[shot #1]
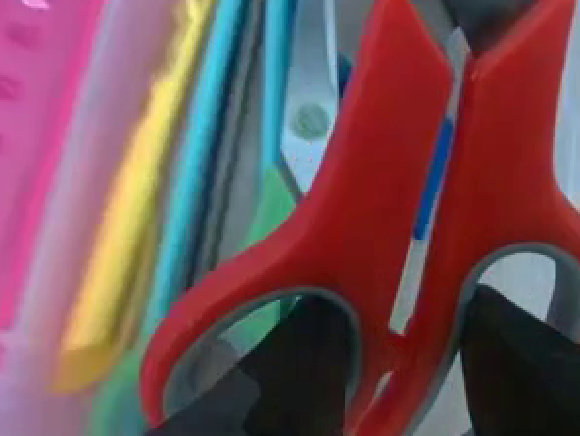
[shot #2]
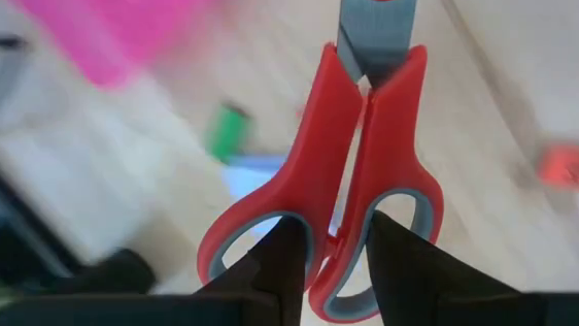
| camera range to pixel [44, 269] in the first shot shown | 6.4in |
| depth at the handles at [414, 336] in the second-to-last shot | 3.9in |
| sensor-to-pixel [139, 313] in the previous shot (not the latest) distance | 6.7in |
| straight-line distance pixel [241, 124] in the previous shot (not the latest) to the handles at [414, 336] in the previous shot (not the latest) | 4.0in |
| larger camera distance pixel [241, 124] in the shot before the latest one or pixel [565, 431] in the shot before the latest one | pixel [241, 124] in the shot before the latest one |
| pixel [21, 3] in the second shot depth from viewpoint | 8.6in |
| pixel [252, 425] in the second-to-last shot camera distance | 2.5in |
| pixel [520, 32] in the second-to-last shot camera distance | 3.1in |
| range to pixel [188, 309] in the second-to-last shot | 3.9in |
